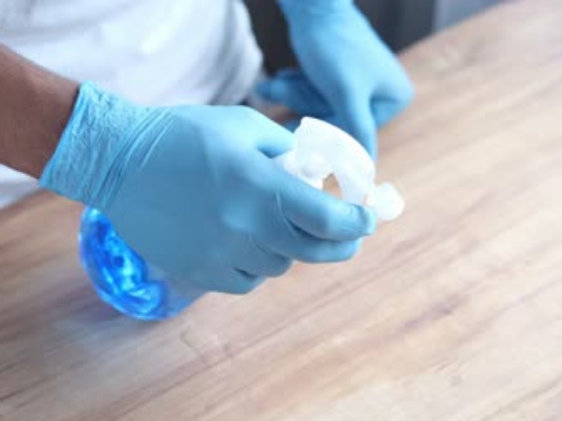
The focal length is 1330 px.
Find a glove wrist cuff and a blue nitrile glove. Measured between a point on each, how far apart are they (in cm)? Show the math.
Glove wrist cuff: at (94, 147), depth ≈ 81.0 cm
Blue nitrile glove: at (201, 191), depth ≈ 79.9 cm
Gap across the image ≈ 7.1 cm
Depth gap = 81.0 − 79.9 = 1.1 cm
Distance = √(gap across the image² + depth gap²) = √(7.1² + 1.1²) = 7.2 cm
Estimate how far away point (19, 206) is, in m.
0.943
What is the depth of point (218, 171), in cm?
79.8
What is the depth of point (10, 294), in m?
0.879
